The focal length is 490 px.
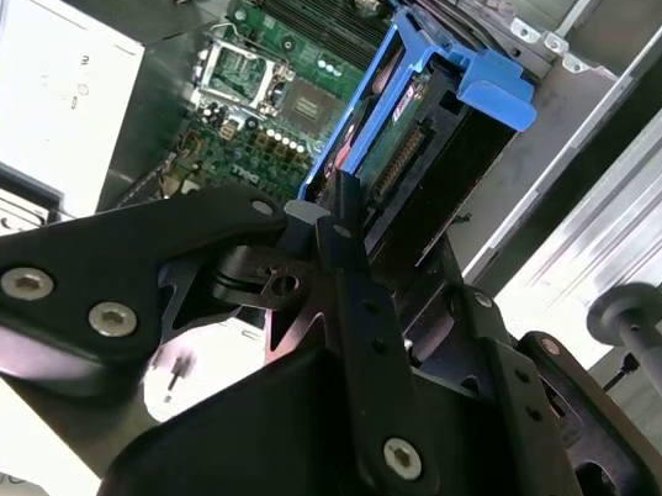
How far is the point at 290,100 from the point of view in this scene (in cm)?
41.9

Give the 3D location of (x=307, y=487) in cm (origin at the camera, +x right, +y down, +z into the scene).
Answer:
(-0.3, 3.1, 6.1)

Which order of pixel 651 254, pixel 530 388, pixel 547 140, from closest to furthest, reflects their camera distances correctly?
pixel 530 388, pixel 547 140, pixel 651 254

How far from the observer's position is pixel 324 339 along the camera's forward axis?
0.087 meters

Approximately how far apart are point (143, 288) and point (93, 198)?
28.2 centimetres

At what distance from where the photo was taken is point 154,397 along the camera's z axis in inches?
25.29

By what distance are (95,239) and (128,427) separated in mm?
31

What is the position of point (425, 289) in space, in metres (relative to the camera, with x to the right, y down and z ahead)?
(0.026, 0.011, 0.135)

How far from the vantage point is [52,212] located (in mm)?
326

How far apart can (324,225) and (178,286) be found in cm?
3.8

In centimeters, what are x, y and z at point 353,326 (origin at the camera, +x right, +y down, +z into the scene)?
(0.4, 1.3, 8.3)

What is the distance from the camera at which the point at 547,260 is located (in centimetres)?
49.7

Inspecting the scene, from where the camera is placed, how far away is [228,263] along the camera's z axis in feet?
0.341

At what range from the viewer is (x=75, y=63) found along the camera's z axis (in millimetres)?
280

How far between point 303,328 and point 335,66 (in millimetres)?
346

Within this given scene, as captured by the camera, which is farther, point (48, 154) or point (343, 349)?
point (48, 154)

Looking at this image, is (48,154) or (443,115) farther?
(48,154)

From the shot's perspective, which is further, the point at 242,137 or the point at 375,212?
the point at 242,137

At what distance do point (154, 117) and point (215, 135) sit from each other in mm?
88

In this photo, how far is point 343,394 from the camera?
0.234 feet

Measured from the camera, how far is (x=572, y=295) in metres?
0.515

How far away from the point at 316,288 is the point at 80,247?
45mm

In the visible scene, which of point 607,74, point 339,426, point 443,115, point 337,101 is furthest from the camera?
point 337,101
